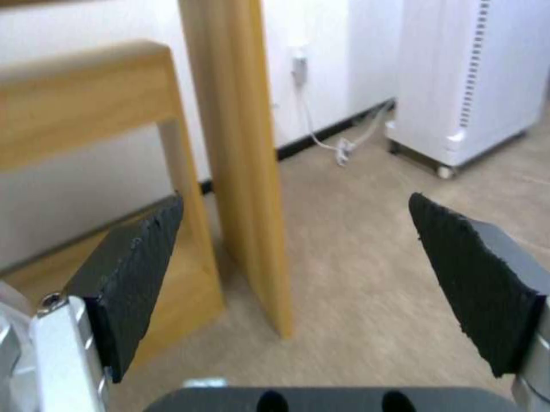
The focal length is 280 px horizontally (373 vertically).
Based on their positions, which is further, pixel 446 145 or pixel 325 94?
pixel 325 94

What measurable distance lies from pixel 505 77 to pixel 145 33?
123.1 cm

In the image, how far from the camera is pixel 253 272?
710mm

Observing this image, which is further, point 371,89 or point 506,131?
point 371,89

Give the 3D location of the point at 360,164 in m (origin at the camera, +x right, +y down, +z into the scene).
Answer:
(0.358, -0.130, 1.197)

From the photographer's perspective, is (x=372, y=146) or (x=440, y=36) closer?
(x=440, y=36)

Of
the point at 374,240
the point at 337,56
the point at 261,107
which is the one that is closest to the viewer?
the point at 261,107

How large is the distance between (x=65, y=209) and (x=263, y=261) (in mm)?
811

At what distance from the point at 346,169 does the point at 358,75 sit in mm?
470

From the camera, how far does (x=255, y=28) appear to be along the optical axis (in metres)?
0.400

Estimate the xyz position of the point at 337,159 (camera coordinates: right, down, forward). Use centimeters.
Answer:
(27.2, -15.3, 124.5)

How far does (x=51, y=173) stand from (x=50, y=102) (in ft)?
2.021

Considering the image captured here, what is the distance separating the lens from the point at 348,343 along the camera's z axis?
2.038ft

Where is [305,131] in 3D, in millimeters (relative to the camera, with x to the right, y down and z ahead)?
(140, -274, 1380)

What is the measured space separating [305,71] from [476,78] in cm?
65.9

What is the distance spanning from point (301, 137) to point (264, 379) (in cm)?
96.1

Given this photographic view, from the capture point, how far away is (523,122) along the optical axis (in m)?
1.103

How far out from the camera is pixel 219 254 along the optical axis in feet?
2.914

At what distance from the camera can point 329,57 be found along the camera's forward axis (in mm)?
1309

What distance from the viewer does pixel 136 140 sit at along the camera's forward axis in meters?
1.035

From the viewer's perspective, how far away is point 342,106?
1431mm

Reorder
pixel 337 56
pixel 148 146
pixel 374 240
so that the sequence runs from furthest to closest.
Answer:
pixel 337 56, pixel 148 146, pixel 374 240

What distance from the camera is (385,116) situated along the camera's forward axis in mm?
1532
